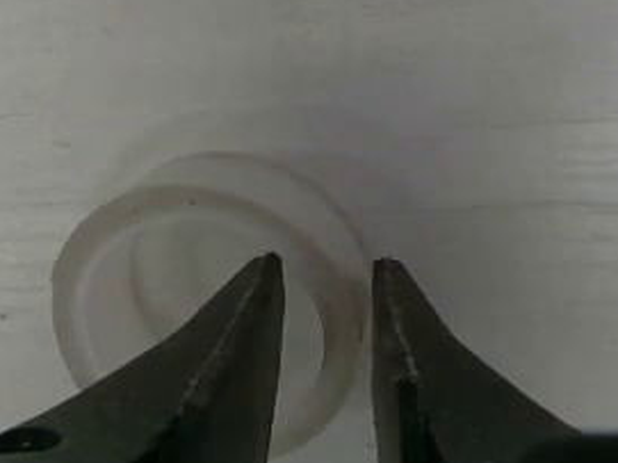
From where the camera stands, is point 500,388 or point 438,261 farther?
point 438,261

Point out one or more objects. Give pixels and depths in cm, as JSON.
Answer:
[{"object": "whitish tape roll", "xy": [147, 261], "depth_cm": 16.2}]

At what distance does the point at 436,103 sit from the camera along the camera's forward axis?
143mm

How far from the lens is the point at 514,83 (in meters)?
0.14

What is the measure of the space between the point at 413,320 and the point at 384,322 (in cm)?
1.2

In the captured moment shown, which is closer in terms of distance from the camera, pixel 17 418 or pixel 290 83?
pixel 290 83

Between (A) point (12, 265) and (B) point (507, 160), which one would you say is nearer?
(B) point (507, 160)

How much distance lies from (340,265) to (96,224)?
44 mm

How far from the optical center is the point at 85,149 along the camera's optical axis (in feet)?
0.52

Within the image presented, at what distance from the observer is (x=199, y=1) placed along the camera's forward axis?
5.73 inches

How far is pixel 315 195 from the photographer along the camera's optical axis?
0.15 metres

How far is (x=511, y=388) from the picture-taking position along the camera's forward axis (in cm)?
9.3

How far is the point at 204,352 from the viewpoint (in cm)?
10.5

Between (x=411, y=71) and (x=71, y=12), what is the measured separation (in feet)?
0.19

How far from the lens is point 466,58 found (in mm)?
140

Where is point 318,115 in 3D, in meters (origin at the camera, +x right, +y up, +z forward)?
(0.002, 0.019, 0.148)

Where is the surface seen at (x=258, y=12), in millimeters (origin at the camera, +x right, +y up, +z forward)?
(-8, 36, 144)
